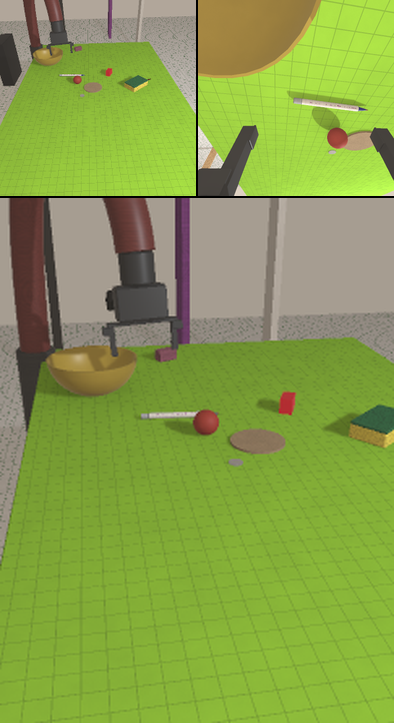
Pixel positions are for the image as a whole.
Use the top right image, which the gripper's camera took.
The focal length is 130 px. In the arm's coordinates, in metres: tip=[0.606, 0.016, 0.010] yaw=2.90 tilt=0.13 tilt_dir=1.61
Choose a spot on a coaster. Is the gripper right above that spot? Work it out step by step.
Coaster: at (359, 141)
Spot straight below the gripper: (308, 70)
Gap right in the picture ≈ 0.134 m
Gap up in the picture ≈ -0.199 m
Picture right, in the arm's axes = (cos(yaw), sin(yaw)) = (cos(2.90), sin(2.90)) = (-0.971, 0.239)
Picture up, in the arm's axes = (-sin(yaw), cos(yaw)) = (-0.239, -0.971)
Move = gap right × picture right + gap up × picture up = 0.134 × (-0.971, 0.239) + (-0.199) × (-0.239, -0.971) = (-0.083, 0.225) m
New position = tip + move = (0.606, 0.016) + (-0.083, 0.225) = (0.523, 0.241) m
Distance to move = √((-0.083)² + 0.225²) = 0.240 m
Lined up (within 0.02 m)? 0.240 ≥ 0.02, so no
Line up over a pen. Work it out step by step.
Pen: at (327, 104)
Spot straight below the gripper: (308, 70)
Gap right in the picture ≈ 0.036 m
Gap up in the picture ≈ -0.063 m
Picture right, in the arm's axes = (cos(yaw), sin(yaw)) = (cos(2.90), sin(2.90)) = (-0.971, 0.239)
Picture up, in the arm's axes = (-sin(yaw), cos(yaw)) = (-0.239, -0.971)
Move = gap right × picture right + gap up × picture up = 0.036 × (-0.971, 0.239) + (-0.063) × (-0.239, -0.971) = (-0.020, 0.070) m
New position = tip + move = (0.606, 0.016) + (-0.020, 0.070) = (0.586, 0.086) m
Distance to move = √((-0.020)² + 0.070²) = 0.073 m
Already lined up (within 0.02 m)? 0.073 ≥ 0.02, so no
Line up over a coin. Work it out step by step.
Coin: at (331, 152)
Spot straight below the gripper: (308, 70)
Gap right in the picture ≈ 0.077 m
Gap up in the picture ≈ -0.263 m
Picture right, in the arm's axes = (cos(yaw), sin(yaw)) = (cos(2.90), sin(2.90)) = (-0.971, 0.239)
Picture up, in the arm's axes = (-sin(yaw), cos(yaw)) = (-0.239, -0.971)
Move = gap right × picture right + gap up × picture up = 0.077 × (-0.971, 0.239) + (-0.263) × (-0.239, -0.971) = (-0.012, 0.274) m
New position = tip + move = (0.606, 0.016) + (-0.012, 0.274) = (0.594, 0.290) m
Distance to move = √((-0.012)² + 0.274²) = 0.274 m
Already lined up (within 0.02 m)? 0.274 ≥ 0.02, so no
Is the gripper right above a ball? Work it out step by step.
Ball: at (337, 138)
Spot straight below the gripper: (308, 70)
Gap right in the picture ≈ 0.062 m
Gap up in the picture ≈ -0.134 m
Picture right, in the arm's axes = (cos(yaw), sin(yaw)) = (cos(2.90), sin(2.90)) = (-0.971, 0.239)
Picture up, in the arm's axes = (-sin(yaw), cos(yaw)) = (-0.239, -0.971)
Move = gap right × picture right + gap up × picture up = 0.062 × (-0.971, 0.239) + (-0.134) × (-0.239, -0.971) = (-0.028, 0.145) m
New position = tip + move = (0.606, 0.016) + (-0.028, 0.145) = (0.578, 0.161) m
Distance to move = √((-0.028)² + 0.145²) = 0.148 m
Lined up (within 0.02 m)? 0.148 ≥ 0.02, so no
